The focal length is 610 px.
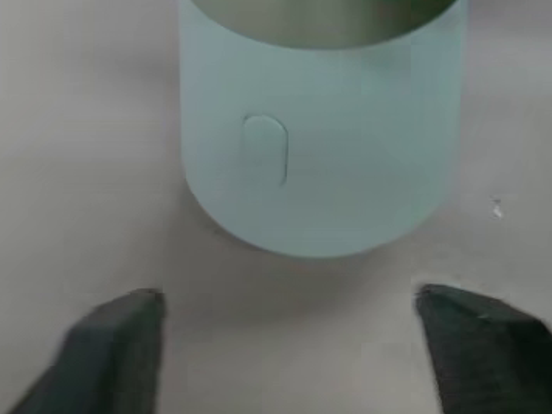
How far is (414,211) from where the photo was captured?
0.163 meters

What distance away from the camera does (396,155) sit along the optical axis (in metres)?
0.149

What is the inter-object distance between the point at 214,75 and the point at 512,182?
0.117 meters

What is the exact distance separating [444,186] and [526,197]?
0.050 metres

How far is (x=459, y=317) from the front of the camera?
0.085 metres

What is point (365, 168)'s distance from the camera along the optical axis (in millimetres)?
148

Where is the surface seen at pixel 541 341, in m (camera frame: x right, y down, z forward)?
(0.032, 0.016, 0.073)

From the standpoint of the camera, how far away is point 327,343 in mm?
162

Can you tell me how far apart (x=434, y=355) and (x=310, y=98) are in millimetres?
64

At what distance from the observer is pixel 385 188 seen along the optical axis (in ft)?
0.506

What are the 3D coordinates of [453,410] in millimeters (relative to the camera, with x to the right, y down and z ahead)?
(26, 30, 87)

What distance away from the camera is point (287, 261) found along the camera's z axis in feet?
0.600

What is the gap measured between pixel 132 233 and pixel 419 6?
0.105 metres

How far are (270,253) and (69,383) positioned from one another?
0.397 ft

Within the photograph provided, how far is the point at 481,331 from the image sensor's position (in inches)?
3.06

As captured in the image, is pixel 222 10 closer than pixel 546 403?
No

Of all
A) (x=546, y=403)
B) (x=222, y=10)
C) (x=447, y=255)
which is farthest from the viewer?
(x=447, y=255)

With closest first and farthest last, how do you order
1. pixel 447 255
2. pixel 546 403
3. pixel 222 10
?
pixel 546 403 < pixel 222 10 < pixel 447 255

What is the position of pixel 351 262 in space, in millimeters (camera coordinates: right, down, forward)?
(22, 17, 184)

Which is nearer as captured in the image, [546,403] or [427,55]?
[546,403]

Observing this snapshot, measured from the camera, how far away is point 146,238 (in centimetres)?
18.4

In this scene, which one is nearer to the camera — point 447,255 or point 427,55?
point 427,55

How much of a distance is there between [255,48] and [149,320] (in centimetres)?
6.6
